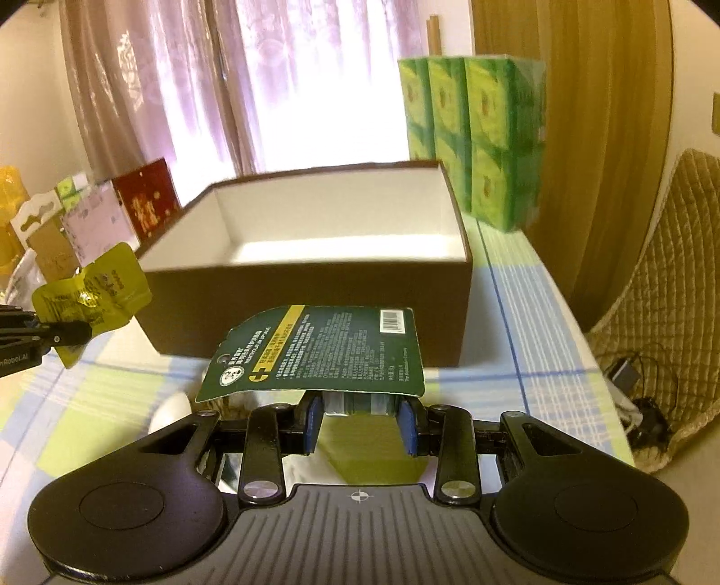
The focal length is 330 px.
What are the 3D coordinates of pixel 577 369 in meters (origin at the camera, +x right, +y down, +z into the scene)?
(0.214, 0.056, 0.278)

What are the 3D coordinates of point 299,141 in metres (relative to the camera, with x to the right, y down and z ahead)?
(-0.266, -0.763, 1.353)

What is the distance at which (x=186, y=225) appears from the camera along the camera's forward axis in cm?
40.7

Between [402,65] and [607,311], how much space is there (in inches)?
32.94

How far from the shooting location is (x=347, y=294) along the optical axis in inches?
10.15

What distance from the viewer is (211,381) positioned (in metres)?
0.136

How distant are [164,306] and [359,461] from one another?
0.235 metres

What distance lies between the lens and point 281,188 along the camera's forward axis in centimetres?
45.7

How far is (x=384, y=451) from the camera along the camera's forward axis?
250mm

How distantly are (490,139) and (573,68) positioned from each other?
12.61 inches

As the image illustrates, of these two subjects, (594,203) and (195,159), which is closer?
(594,203)

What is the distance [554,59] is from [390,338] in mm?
663

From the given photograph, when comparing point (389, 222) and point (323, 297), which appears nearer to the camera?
point (323, 297)

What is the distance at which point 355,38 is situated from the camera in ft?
3.385

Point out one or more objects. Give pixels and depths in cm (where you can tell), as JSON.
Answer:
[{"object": "dark green carded pack", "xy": [320, 351], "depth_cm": 13.5}, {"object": "box", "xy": [315, 311]}]

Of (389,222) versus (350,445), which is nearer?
(350,445)

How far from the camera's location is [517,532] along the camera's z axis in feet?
0.139

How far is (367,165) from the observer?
16.73 inches
